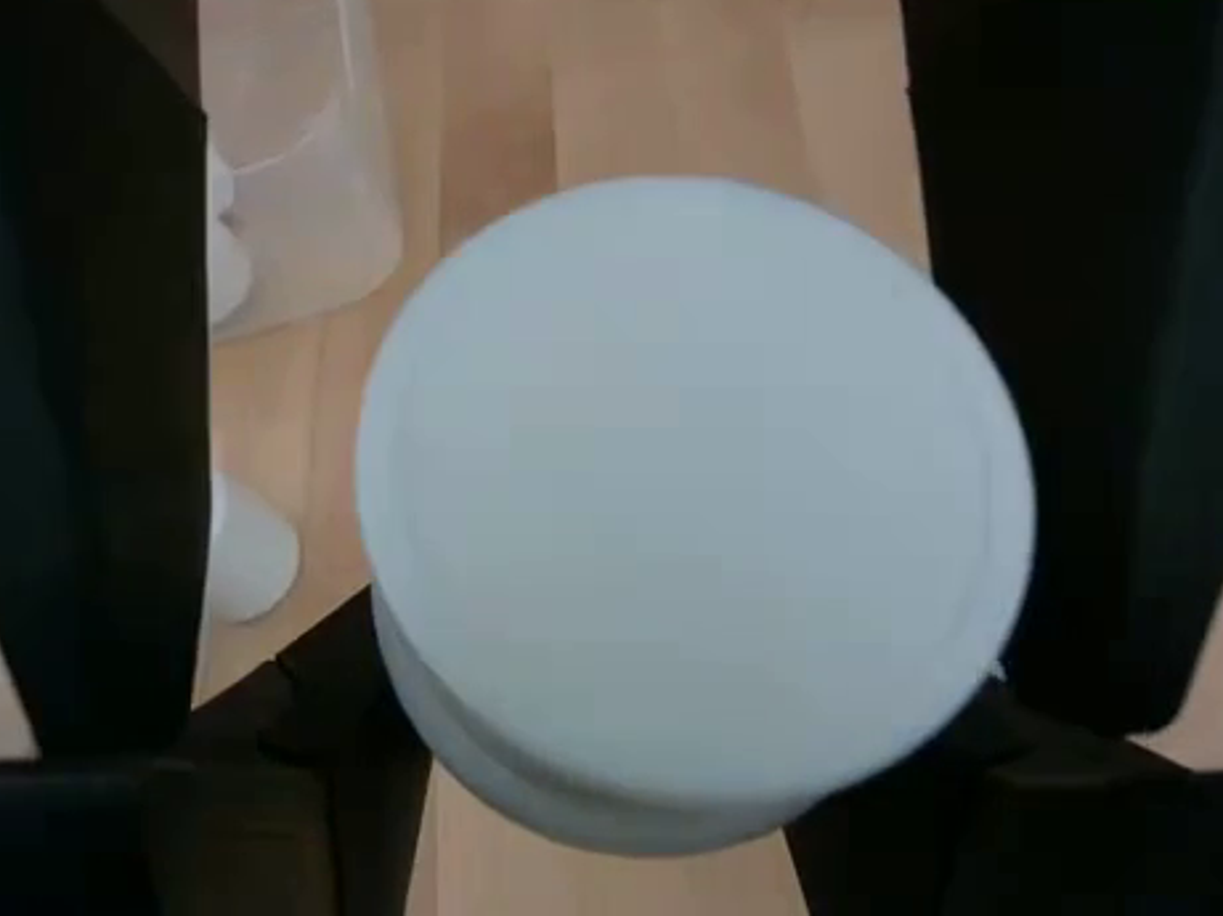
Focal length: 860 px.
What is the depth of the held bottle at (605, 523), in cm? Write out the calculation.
True size ≈ 4.3 cm
Opposite edges: (371, 561), (1029, 457)
Apparent size = √((1029 - 371)² + (561 - 457)²) = 666 px
Distance from the camera = focal length × true size / apparent size = 860 × 4.3 / 666 = 5.6 cm
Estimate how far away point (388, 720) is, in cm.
6.5
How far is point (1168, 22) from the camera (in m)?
0.05
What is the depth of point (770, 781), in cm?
5.0
